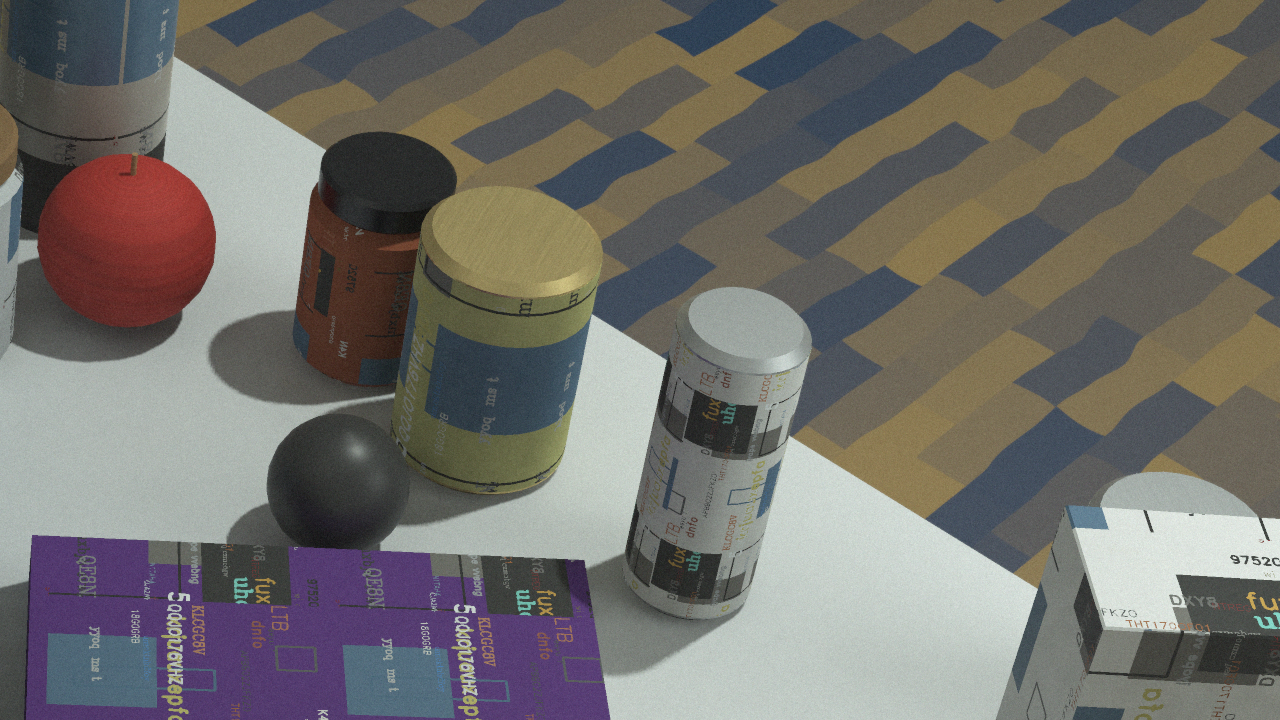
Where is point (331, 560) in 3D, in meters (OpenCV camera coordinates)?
(-0.120, 0.078, 1.274)

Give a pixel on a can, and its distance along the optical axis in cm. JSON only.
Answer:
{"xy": [715, 452], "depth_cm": 126.2}

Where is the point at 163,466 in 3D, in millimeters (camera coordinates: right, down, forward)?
(-194, 43, 1339)

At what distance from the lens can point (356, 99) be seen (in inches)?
113.27

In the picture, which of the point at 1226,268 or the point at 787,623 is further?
the point at 1226,268

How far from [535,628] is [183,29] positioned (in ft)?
5.71

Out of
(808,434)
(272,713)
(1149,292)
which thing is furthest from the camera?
(1149,292)

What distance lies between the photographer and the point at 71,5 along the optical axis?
137.6cm

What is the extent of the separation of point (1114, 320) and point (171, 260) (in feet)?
5.11

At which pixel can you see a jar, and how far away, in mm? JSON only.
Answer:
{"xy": [365, 253], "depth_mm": 1353}

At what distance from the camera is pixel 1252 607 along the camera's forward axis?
104.9cm

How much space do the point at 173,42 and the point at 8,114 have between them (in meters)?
0.12

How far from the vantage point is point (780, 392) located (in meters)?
1.25

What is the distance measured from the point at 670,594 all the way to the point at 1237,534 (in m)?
0.30

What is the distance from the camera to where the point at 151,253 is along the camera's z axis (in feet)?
4.48

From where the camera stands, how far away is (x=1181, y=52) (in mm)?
3185

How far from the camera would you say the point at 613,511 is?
136.5 cm

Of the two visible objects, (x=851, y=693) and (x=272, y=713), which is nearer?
(x=272, y=713)

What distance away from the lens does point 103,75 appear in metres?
1.40
